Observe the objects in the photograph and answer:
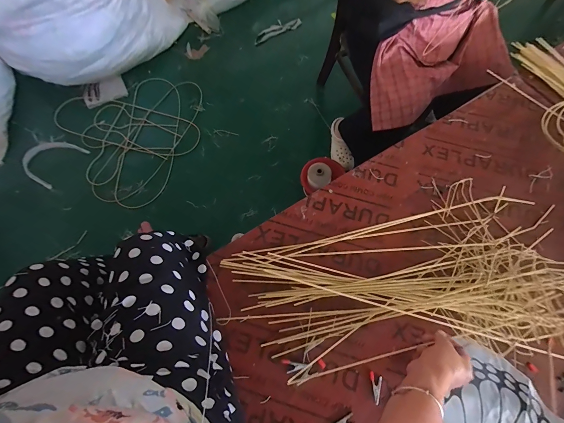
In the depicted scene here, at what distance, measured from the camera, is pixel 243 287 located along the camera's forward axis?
0.56 metres

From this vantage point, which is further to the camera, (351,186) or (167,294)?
(351,186)

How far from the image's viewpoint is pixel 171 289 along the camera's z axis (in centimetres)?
45.7

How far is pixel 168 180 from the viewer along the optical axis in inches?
55.00

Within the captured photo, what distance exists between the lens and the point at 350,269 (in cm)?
58.0

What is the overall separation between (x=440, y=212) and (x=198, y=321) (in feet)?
1.67

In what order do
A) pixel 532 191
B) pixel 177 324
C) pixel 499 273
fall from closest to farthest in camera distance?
pixel 177 324
pixel 499 273
pixel 532 191

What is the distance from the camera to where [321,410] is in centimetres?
48.7

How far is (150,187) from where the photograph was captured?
1378 mm

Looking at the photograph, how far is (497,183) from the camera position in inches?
24.91

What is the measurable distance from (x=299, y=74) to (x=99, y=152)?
1152 millimetres

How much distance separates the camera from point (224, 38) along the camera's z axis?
1.77 m

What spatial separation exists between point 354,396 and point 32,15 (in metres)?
1.76

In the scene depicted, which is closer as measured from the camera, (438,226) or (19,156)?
(438,226)

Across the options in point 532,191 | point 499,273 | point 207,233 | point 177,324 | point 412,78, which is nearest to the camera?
point 177,324

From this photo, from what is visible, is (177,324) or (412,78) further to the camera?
(412,78)

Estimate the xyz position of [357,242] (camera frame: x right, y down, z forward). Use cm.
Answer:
(15.3, 6.3, 58.7)

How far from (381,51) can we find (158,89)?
1.21 m

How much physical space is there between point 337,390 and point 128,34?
1.74m

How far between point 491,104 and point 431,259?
439mm

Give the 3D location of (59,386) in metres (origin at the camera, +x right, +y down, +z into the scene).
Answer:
(-0.255, 0.201, 0.333)

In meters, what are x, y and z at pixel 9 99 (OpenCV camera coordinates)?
(-1.421, -0.587, 1.516)

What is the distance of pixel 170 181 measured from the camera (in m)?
1.40
